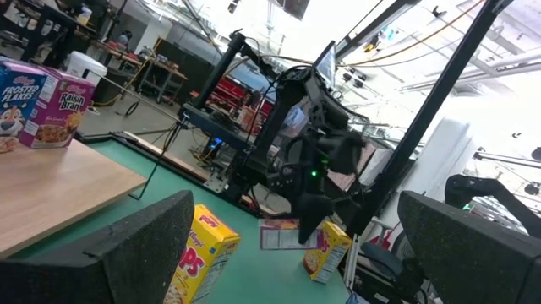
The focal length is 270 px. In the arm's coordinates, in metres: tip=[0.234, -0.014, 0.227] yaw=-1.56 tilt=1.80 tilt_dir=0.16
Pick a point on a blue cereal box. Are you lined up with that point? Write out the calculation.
Blue cereal box: pixel (23, 78)
Where the gripper would land if it went straight down: below the image
Error right in the image ~ -0.336 m
Error up in the image ~ 0.246 m
Image right, in the arm's axes = (cos(yaw), sin(yaw)) = (cos(-1.56), sin(-1.56)) = (0.011, -1.000)
Image up, in the arm's axes = (-sin(yaw), cos(yaw)) = (1.000, 0.011)
Move = error right * image right + error up * image up = -0.336 * (0.011, -1.000) + 0.246 * (1.000, 0.011) = (0.242, 0.339) m
Goal = tip + move = (0.234, -0.014) + (0.242, 0.339) = (0.476, 0.325) m
Distance to move = sqrt(0.242**2 + 0.339**2) = 0.417 m
Lined up (within 0.02 m)? 0.417 >= 0.02, so no
